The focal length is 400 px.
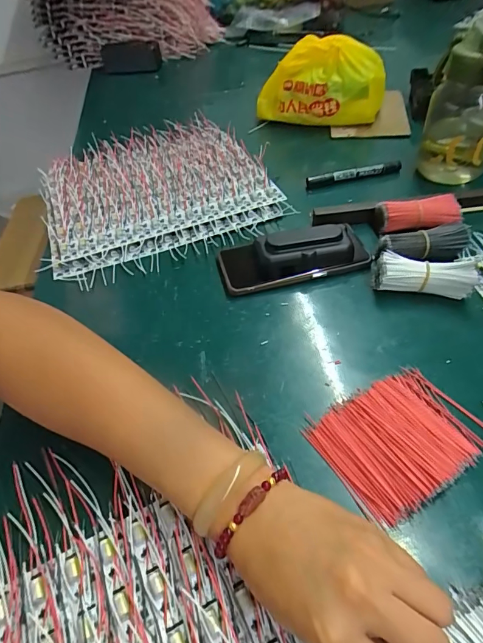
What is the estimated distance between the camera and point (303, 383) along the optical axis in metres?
0.357

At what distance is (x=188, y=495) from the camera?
242 mm

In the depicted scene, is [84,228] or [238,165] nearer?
[84,228]

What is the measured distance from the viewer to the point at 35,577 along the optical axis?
10.38 inches

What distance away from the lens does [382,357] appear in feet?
1.210

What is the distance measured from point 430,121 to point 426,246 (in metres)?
0.217

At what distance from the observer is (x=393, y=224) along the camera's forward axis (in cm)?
46.1

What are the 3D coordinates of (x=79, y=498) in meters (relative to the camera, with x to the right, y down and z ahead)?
(-0.119, 0.130, 0.297)

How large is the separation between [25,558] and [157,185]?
450 mm

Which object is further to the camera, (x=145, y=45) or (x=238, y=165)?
(x=145, y=45)

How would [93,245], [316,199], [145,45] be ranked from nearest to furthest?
[93,245] → [316,199] → [145,45]

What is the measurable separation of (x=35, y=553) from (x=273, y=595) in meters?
0.171

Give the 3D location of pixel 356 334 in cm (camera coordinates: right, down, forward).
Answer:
(11.1, 1.3, 39.0)

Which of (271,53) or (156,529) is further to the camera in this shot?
(271,53)

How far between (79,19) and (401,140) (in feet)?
2.618

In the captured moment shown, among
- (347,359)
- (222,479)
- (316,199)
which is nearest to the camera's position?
(222,479)

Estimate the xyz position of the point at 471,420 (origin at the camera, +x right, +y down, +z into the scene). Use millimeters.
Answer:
(183, 79, 320)

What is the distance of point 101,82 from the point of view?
983 mm

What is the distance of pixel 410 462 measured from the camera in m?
0.289

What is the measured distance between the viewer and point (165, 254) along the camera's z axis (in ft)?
1.614

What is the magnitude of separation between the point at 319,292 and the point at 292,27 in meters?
0.820

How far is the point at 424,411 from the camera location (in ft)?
1.044

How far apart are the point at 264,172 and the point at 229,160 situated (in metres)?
0.064
